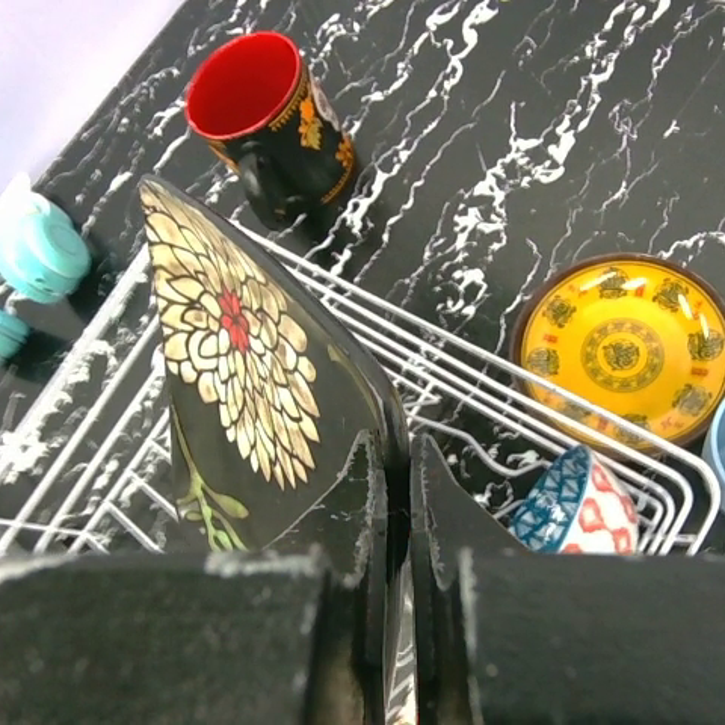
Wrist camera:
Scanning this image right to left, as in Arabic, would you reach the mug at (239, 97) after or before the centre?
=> after
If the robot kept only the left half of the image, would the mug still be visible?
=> yes
